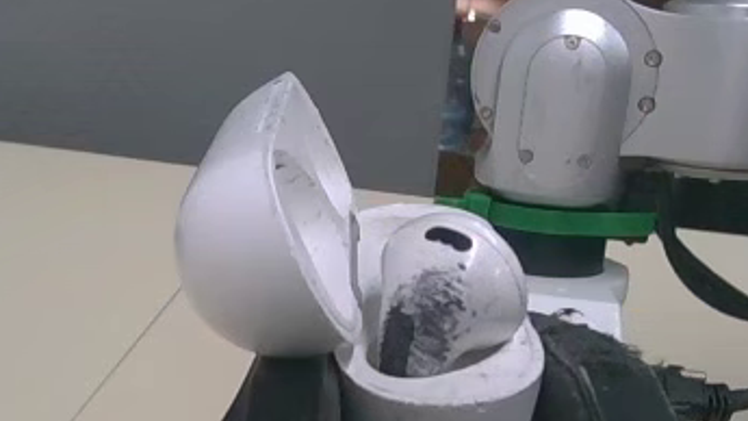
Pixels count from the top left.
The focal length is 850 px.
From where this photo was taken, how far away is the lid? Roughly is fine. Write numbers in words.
Three inches
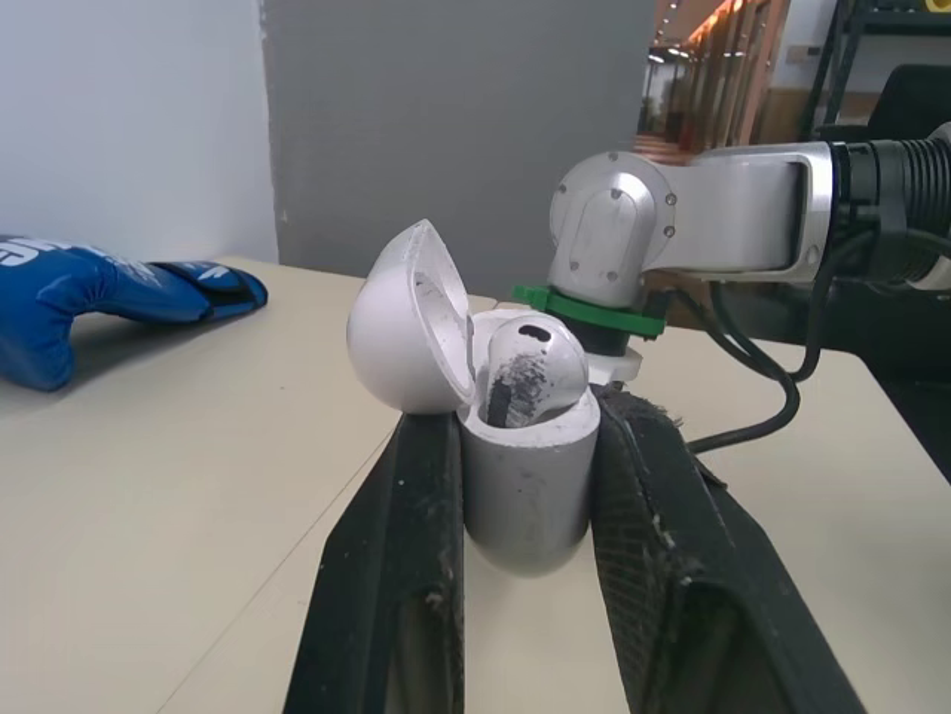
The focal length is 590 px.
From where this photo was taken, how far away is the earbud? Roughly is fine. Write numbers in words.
Three inches
